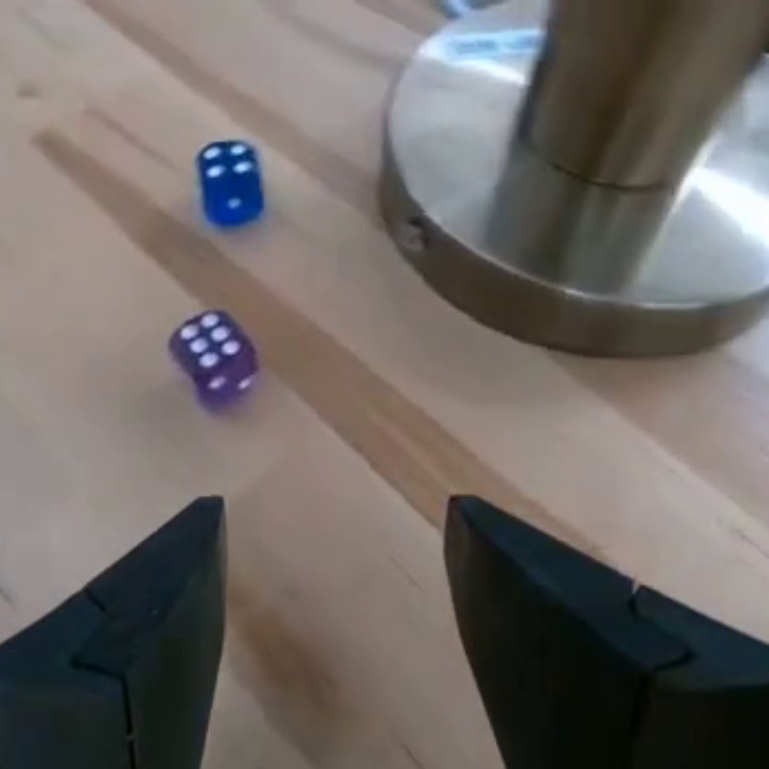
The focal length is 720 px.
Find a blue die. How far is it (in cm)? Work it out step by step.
Pixel: (227, 162)
Endpoints: (224, 143), (236, 224)
Span in the image = √((236 - 224)² + (224 - 143)²) = 82 px
Physical span ≈ 1.8 cm
Distance from the camera = focal length · physical span / span in the image = 720 · 1.8 / 82 = 15.8 cm
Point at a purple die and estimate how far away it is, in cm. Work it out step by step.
Pixel: (211, 346)
Endpoints: (191, 317), (241, 395)
Span in the image = √((241 - 191)² + (395 - 317)²) = 93 px
Physical span ≈ 1.8 cm
Distance from the camera = focal length · physical span / span in the image = 720 · 1.8 / 93 = 13.9 cm
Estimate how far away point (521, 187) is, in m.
0.153
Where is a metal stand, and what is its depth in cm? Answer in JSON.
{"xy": [614, 200], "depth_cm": 15.0}
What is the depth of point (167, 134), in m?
0.191
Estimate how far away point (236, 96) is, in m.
0.198
